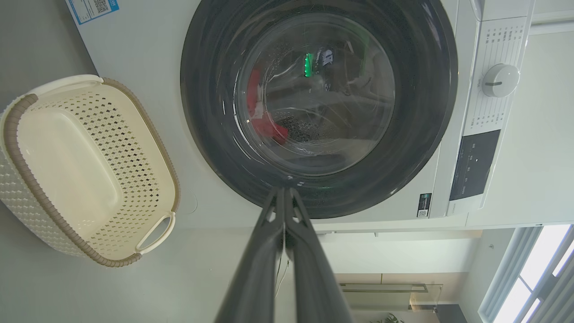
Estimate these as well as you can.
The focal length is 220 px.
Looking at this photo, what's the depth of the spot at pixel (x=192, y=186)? 20.5 in.
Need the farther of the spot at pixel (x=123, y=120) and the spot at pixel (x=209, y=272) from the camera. The spot at pixel (x=209, y=272).
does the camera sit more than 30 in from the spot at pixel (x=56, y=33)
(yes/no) No.
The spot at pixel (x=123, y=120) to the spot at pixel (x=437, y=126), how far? 21.5 in.
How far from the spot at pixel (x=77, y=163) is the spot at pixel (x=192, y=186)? 8.9 in.
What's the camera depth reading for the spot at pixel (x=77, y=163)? 16.8 in.
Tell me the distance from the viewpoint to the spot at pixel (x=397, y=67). 13.8 in.
